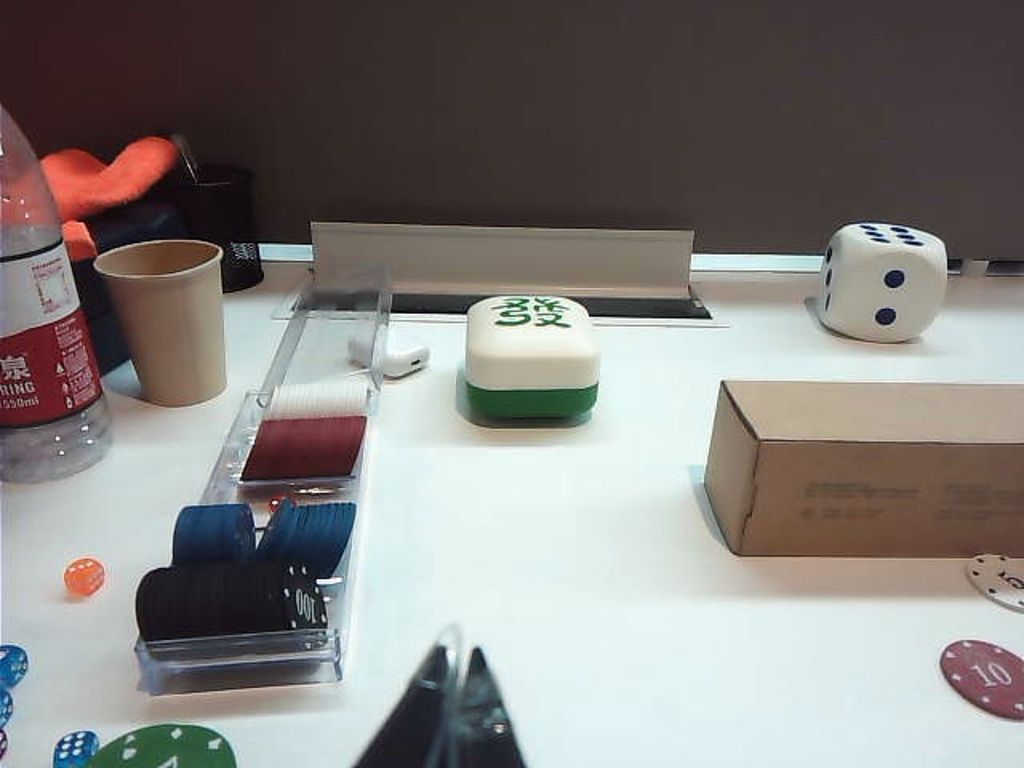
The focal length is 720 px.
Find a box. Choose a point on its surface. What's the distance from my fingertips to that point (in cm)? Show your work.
Where the fingertips would meet: at (454, 677), depth ≈ 9.5 cm
Box: at (874, 466), depth ≈ 34.3 cm
Forward = object depth − fingertip depth = 34.3 − 9.5 = 24.8 cm
Right of the fingertips ≈ 17.3 cm
Down from the fingertips ≈ 0.0 cm
Distance = √(forward² + right² + down²) = √(24.8² + 17.3² + 0.0²) = 30.2 cm
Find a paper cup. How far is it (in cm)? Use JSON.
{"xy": [162, 317], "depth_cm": 44.9}
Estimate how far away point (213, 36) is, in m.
0.646
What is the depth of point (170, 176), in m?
0.651
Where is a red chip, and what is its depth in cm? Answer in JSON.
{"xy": [983, 677], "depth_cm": 29.9}
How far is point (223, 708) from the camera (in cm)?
27.9
